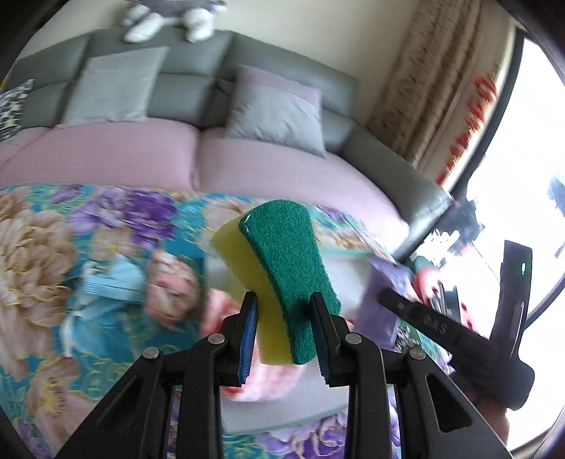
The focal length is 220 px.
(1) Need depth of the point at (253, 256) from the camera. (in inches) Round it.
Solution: 4 inches
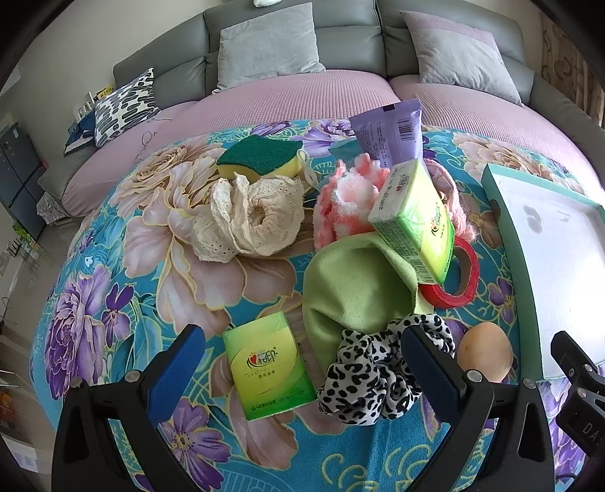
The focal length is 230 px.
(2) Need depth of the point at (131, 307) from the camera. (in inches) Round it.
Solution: 7 inches
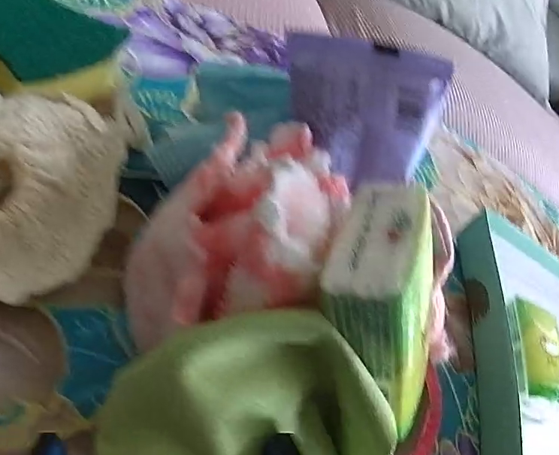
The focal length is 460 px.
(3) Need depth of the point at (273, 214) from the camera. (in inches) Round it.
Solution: 4 inches
